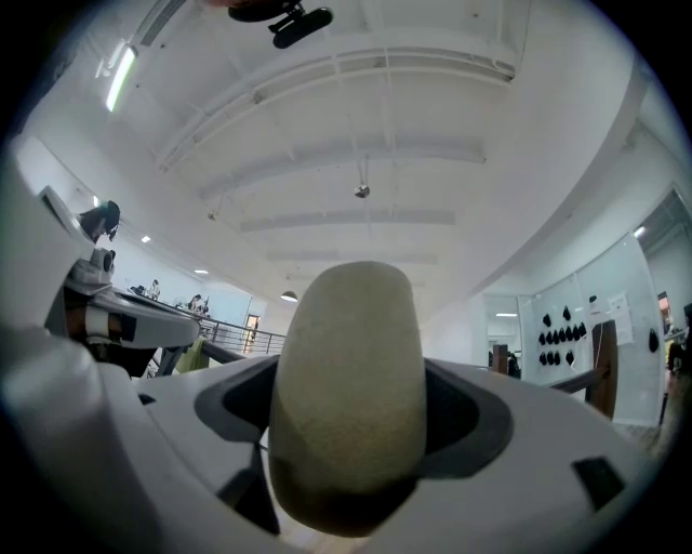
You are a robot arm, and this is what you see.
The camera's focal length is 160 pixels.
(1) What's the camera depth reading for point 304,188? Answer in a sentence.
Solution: The depth is 9.3 ft.
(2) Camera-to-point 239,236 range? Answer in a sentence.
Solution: That's 13.7 ft.
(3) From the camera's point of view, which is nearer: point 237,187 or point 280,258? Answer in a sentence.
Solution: Pretty sure it's point 237,187.
